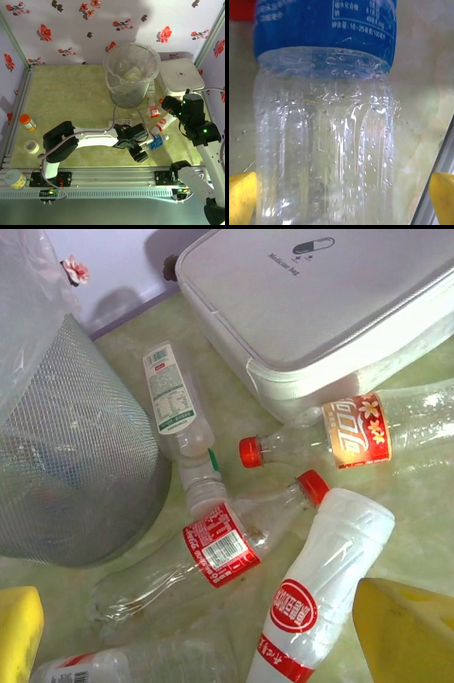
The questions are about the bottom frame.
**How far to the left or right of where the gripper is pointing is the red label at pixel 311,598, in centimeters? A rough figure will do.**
9 to the right

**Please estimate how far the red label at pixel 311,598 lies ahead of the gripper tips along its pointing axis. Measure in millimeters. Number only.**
129

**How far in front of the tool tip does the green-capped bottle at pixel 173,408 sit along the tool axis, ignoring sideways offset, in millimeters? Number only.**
301

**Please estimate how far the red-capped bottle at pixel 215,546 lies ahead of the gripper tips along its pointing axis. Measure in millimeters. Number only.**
179

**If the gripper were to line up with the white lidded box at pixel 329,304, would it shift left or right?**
right

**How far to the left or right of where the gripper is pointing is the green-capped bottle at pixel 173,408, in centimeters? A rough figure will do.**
2 to the left

